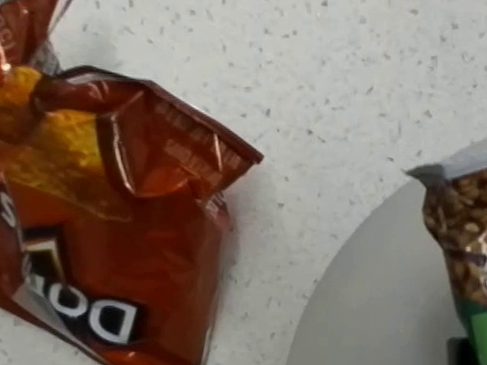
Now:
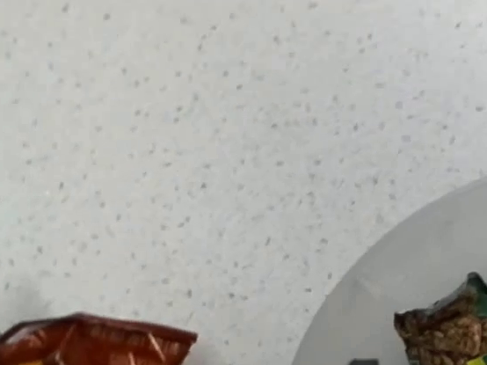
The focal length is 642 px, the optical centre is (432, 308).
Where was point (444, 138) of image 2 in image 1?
out of view
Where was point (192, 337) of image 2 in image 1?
[257, 157]
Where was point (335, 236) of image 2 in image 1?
[441, 113]
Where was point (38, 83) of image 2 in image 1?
out of view
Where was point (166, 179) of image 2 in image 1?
out of view
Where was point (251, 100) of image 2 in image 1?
out of view
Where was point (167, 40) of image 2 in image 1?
out of view
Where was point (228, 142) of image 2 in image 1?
out of view
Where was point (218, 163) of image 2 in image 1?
out of view
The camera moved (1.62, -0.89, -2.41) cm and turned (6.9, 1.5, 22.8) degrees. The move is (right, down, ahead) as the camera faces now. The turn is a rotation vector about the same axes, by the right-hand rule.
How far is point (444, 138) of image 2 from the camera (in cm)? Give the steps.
Match in image 1: out of view, so can't triangulate
Estimated depth: about 28.4 cm
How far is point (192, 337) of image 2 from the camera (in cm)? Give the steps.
Match in image 1: (257, 157)
Lens distortion: small
Without the rotation = (257, 157) rotated by (-6.9, -1.5, -22.8) degrees = (212, 316)
Parallax in y = 316 - 337 = -21 px
Pixels from centre = 316 - 308 = 8 px
Depth = (focal length * move down - pixels from centre * move ahead) / parallax = (642 * (-0.89) - 8 * (-2.41)) / (-21) = (-571.38 - (-19.28)) / (-21) = -552.1 / (-21) = 26.3 cm
